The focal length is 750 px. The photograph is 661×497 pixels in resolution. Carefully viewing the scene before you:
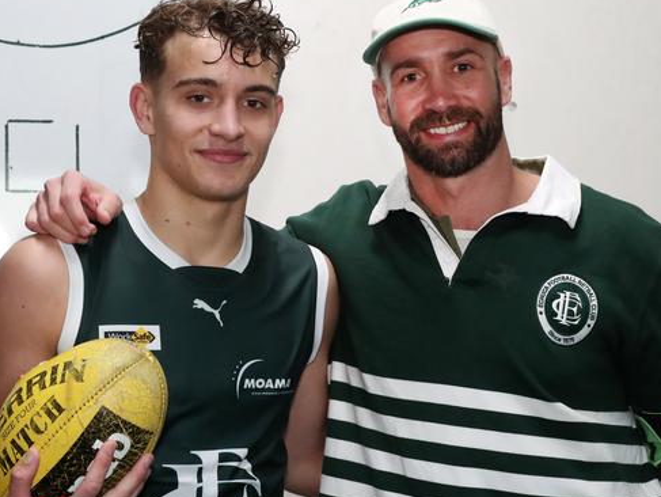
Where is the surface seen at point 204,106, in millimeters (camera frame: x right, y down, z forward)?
(-174, -196, 1025)

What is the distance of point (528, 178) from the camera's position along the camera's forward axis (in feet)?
3.92

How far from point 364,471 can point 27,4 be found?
1.03 meters

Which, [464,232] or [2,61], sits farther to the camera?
[2,61]

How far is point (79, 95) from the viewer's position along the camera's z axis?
1391 millimetres

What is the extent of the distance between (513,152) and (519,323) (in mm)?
639

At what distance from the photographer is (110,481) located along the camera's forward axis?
844mm

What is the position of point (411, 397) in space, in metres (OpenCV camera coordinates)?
(0.12, 0.21, 1.08)

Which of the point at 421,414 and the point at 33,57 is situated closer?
the point at 421,414

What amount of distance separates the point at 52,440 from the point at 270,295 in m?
0.38

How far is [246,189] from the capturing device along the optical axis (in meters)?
1.07

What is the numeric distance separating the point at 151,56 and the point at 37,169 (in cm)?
45

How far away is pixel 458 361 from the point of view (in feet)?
3.48

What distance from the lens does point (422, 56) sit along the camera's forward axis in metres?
1.12

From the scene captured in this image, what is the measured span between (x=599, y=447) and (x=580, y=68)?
33.9 inches

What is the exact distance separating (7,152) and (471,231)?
854mm

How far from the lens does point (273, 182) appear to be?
59.5 inches

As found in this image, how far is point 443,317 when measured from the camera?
1071 mm

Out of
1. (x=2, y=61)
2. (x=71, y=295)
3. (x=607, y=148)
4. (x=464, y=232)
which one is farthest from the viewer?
(x=607, y=148)

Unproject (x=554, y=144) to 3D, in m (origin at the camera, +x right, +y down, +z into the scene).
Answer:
(0.47, -0.22, 1.60)

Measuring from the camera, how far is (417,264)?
1.10m

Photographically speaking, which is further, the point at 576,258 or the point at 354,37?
the point at 354,37

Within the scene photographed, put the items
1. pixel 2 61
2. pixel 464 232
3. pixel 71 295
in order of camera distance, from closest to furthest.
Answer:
pixel 71 295 → pixel 464 232 → pixel 2 61
